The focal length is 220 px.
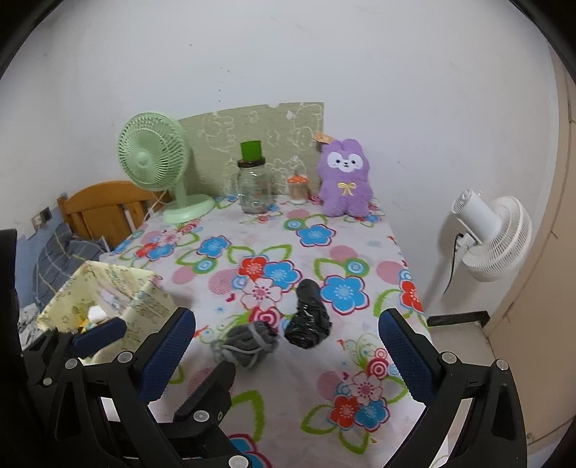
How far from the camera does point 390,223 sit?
0.690 m

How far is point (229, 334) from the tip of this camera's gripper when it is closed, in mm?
164

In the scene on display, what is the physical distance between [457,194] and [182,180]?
89.3 centimetres

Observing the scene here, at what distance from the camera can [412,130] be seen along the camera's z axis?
507 mm

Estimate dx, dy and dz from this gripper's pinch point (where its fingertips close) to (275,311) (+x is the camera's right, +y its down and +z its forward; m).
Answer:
(-0.016, 0.057, 0.182)

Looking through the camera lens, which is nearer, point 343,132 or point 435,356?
point 435,356

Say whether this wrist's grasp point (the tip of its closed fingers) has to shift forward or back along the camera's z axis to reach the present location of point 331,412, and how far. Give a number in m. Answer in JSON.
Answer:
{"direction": "forward", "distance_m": 0.058}

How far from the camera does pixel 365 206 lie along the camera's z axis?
0.521 metres

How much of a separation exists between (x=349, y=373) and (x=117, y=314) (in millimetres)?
314

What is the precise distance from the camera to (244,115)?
0.563m

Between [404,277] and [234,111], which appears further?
[234,111]

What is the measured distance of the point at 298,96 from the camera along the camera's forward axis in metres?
0.514

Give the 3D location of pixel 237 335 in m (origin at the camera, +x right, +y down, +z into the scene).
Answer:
(-0.059, 0.107, 0.248)

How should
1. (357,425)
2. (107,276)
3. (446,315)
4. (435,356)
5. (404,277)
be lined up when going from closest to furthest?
(435,356)
(357,425)
(107,276)
(404,277)
(446,315)

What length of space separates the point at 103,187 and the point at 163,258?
67.0cm

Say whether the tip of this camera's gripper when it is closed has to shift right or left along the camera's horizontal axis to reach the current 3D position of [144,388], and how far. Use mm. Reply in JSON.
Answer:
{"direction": "left", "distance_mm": 51}

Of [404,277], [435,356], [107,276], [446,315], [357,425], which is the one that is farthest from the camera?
[446,315]

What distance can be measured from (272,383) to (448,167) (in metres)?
0.748

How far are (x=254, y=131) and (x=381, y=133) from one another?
0.373 meters

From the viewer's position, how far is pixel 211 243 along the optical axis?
18.78 inches

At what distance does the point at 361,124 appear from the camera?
1.745 feet

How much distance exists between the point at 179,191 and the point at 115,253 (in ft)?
0.869

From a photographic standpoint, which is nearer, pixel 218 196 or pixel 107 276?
pixel 107 276

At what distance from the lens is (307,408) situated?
0.193 m

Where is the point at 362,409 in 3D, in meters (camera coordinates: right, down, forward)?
(0.083, 0.177, 0.183)

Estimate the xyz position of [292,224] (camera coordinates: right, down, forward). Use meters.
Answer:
(0.014, -0.051, 0.522)

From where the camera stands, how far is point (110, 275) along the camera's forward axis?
26.8 cm
